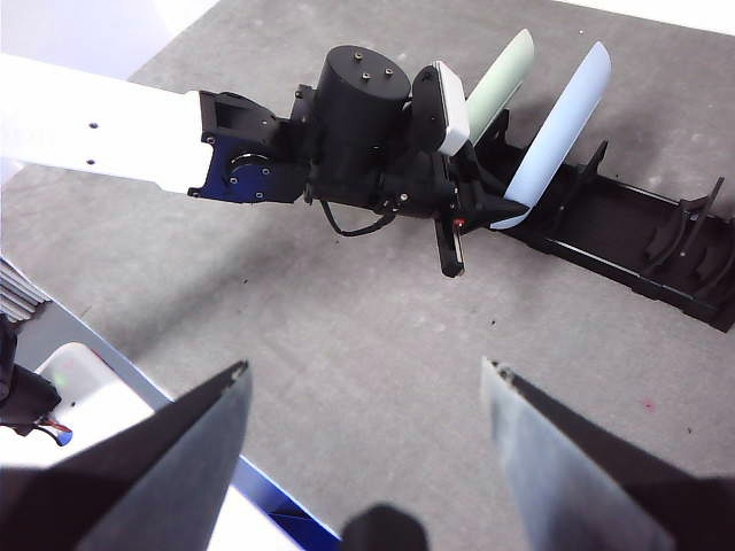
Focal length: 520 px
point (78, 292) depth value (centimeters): 68
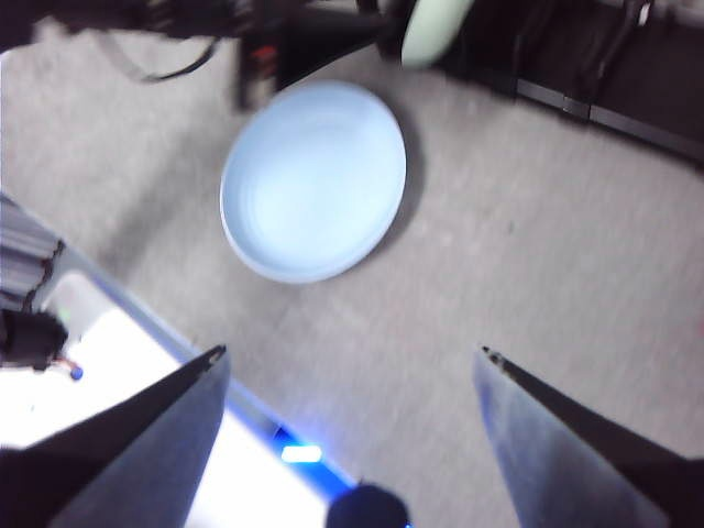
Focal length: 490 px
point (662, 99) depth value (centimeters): 41
